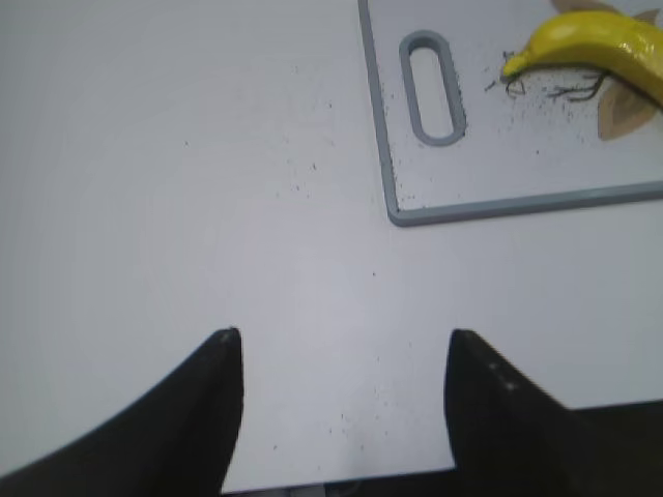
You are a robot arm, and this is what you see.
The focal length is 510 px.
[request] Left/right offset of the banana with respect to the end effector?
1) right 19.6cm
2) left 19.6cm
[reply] 1)
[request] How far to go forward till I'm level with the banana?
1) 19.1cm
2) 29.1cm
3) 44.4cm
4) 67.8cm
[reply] 2)
